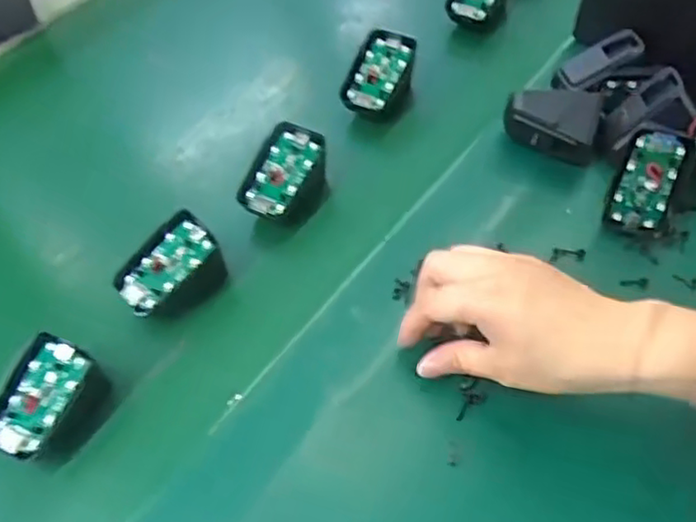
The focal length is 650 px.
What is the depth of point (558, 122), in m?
0.462
